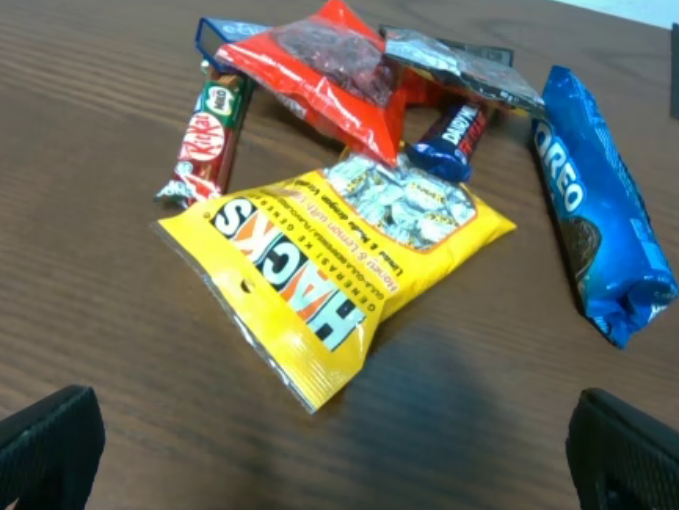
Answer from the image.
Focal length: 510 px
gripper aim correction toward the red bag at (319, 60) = 7 mm to the left, then 34 mm up
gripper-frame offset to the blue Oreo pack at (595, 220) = 141 mm to the right, then 40 mm down, then 176 mm forward
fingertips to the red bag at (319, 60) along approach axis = 233 mm
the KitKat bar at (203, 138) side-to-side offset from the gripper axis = 72 mm to the left
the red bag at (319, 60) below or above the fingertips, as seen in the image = above
